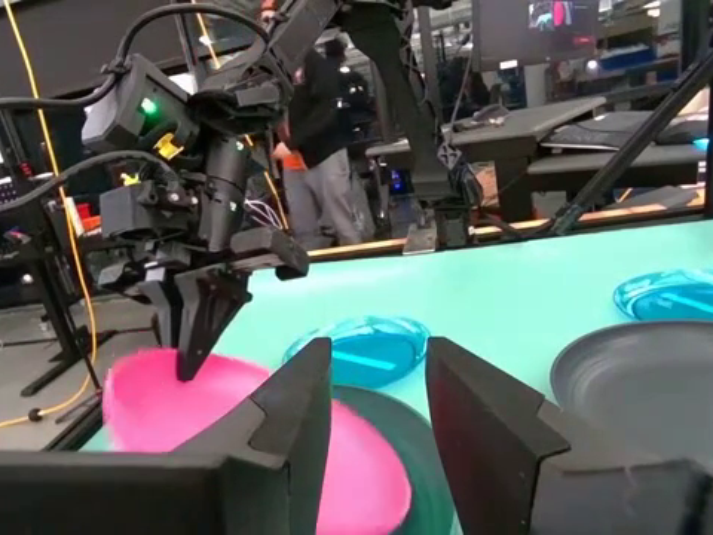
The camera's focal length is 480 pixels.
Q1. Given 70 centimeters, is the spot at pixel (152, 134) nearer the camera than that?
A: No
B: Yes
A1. B

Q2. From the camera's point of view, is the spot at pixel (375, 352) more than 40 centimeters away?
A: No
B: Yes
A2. B

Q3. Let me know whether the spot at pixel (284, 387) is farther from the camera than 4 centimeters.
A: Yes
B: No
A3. A

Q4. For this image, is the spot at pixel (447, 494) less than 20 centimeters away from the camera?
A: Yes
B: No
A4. B

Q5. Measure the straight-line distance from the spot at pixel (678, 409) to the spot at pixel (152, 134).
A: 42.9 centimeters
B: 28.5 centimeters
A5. A

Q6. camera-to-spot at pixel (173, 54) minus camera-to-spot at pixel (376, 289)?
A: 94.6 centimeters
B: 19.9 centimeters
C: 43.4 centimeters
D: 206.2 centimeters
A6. D

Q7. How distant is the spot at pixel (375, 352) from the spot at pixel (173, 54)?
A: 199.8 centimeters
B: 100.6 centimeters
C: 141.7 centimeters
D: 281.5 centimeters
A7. D

